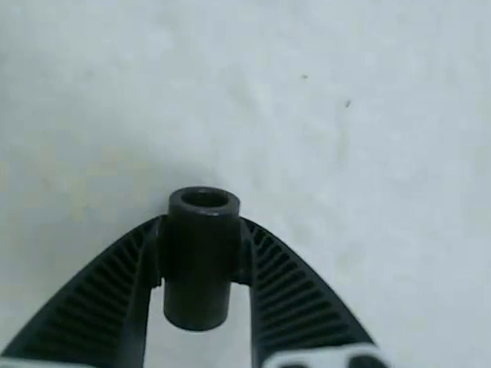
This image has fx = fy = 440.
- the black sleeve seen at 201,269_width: 2.4 cm
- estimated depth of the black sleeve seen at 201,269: 11.9 cm
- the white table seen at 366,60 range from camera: 12.0 cm
